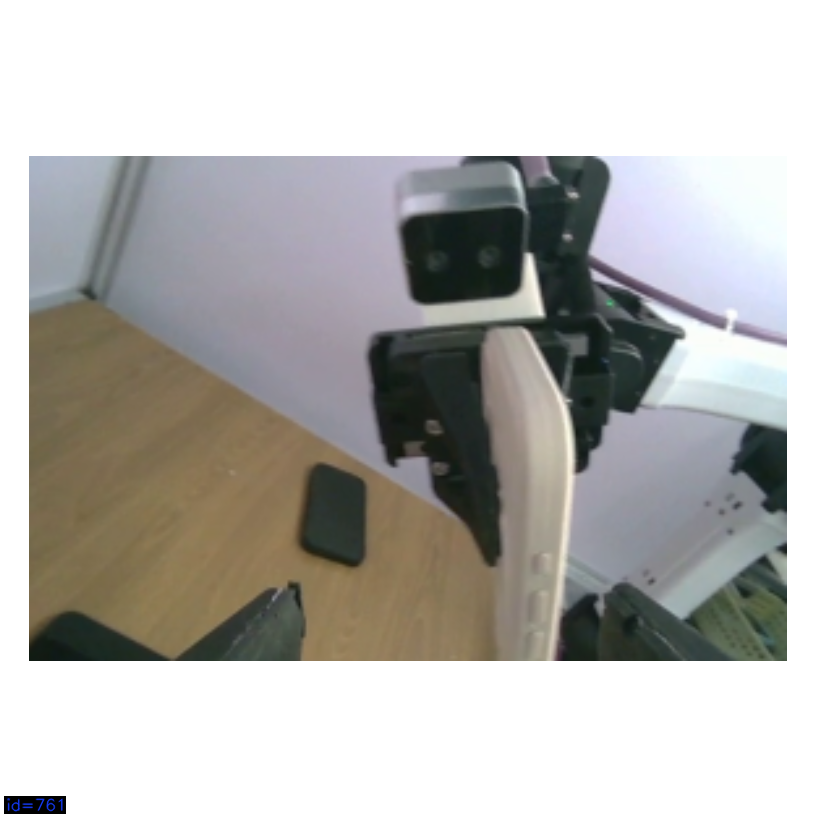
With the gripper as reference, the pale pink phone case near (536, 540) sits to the right.
